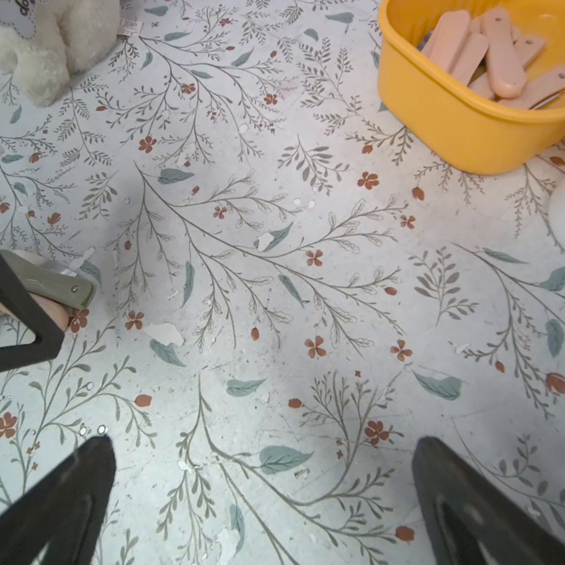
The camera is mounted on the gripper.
the floral table cover seen at <344, 299> lateral side vs the fingertips = Right
the floral table cover seen at <344, 299> along-axis offset from the jaw tips = 0.134 m
